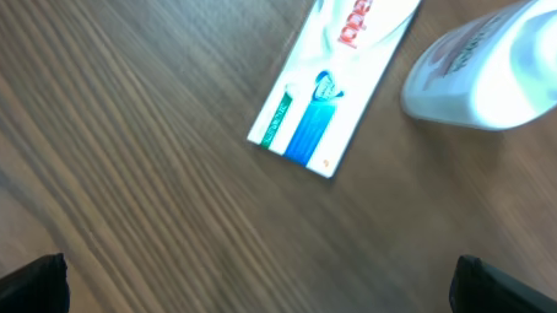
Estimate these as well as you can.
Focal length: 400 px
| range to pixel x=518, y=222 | 25 centimetres |
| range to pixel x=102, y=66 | 24 centimetres |
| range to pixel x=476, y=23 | 18 centimetres |
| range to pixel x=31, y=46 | 24 centimetres |
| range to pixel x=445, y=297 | 26 centimetres |
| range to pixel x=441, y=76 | 18 centimetres |
